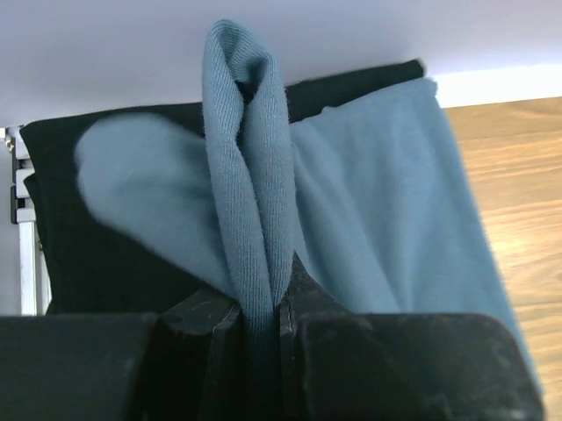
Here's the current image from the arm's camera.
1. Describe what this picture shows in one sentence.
A dark gripper holds a pinched-up fold of blue-grey fabric, with black fabric beneath it, a pale surface behind and a wooden surface to the right.
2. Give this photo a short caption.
Gripper lifting blue-grey cloth
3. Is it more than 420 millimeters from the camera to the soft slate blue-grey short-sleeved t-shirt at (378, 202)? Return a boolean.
false
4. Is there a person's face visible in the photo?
No, there isn't.
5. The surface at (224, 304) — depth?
~83 millimeters
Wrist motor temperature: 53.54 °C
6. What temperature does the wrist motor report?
53.54 °C
